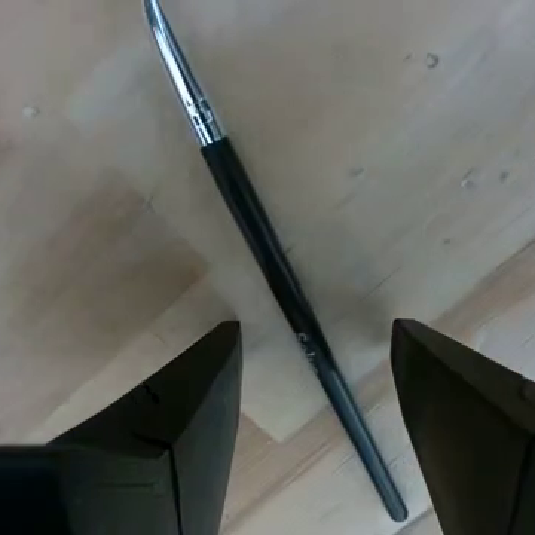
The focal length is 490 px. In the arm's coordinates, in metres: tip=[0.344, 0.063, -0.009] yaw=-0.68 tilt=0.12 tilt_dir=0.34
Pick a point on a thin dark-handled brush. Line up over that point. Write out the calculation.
Thin dark-handled brush: at (260, 244)
Going straight down, the gripper lands at: (325, 340)
Offset right in the image ≈ -0.015 m
Offset up in the image ≈ 0.023 m
Image right, in the arm's axes = (cos(yaw), sin(yaw)) = (cos(-0.68), sin(-0.68)) = (0.778, -0.629)
Image up, in the arm's axes = (-sin(yaw), cos(yaw)) = (0.629, 0.778)
Move = offset right × image right + offset up × image up = -0.015 × (0.778, -0.629) + 0.023 × (0.629, 0.778) = (0.003, 0.027) m
Target = tip + move = (0.344, 0.063) + (0.003, 0.027) = (0.347, 0.090) m
Distance to move = √(0.003² + 0.027²) = 0.027 m
Lined up before moving (within 0.02 m)? 0.027 ≥ 0.02, so no
